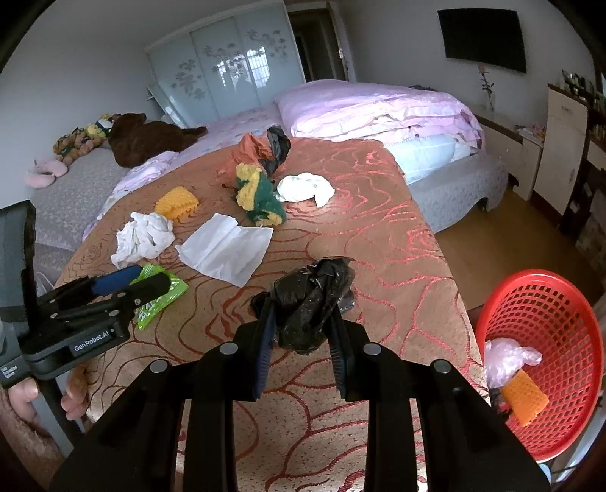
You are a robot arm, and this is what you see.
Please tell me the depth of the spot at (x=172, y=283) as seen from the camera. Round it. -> approximately 18cm
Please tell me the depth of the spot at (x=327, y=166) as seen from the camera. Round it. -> approximately 30cm
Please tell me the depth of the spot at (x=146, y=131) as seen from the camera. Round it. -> approximately 123cm
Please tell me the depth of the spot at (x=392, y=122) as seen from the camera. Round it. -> approximately 71cm
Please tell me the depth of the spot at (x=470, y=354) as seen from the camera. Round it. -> approximately 10cm
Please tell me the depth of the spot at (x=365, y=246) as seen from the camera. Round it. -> approximately 18cm
